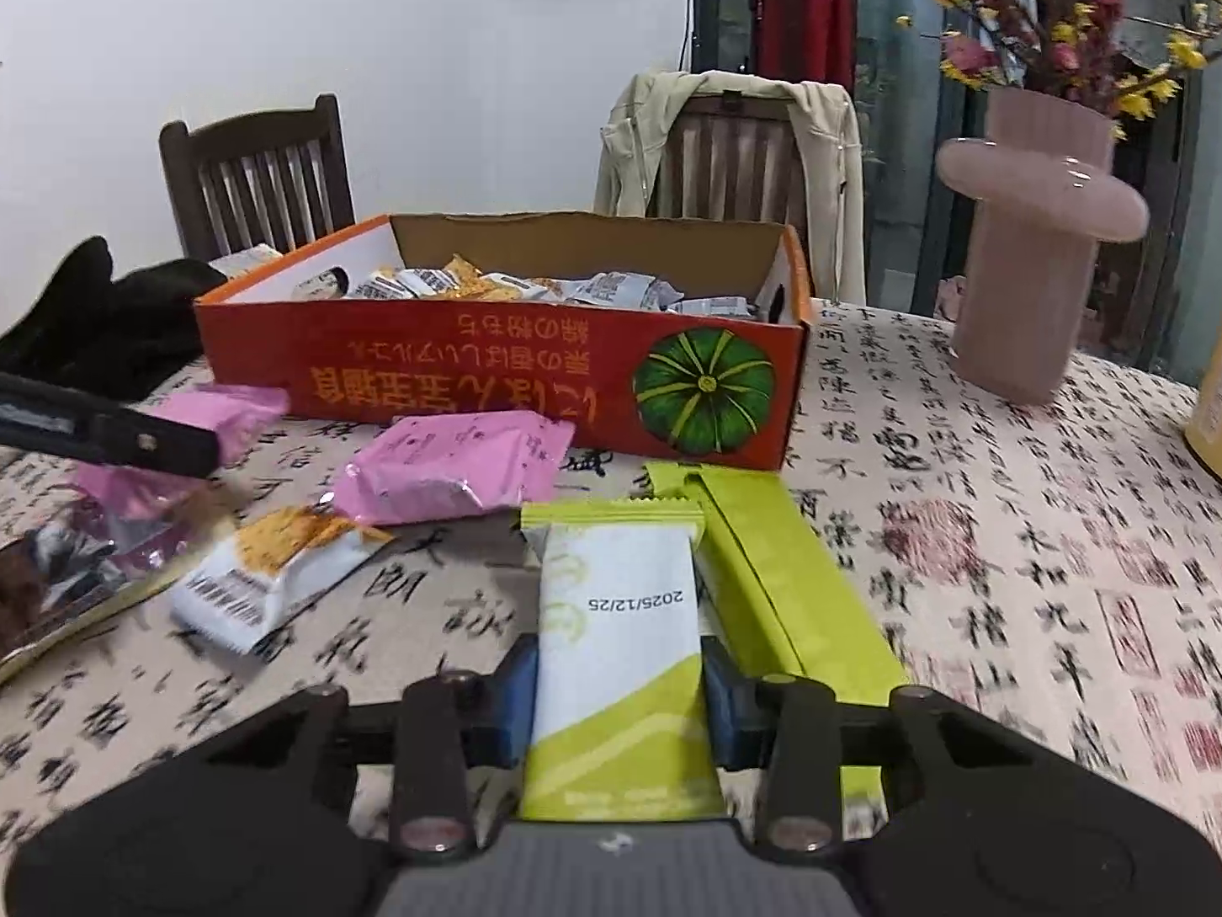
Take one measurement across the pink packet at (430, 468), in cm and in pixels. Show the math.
True size: about 8.8 cm
Opposite edges: (337, 475), (561, 459)
Size in pixels = sqrt((561 - 337)^2 + (475 - 459)^2) = 225 px
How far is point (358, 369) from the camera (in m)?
0.28
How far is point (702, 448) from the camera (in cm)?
26.2
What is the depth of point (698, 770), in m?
0.10
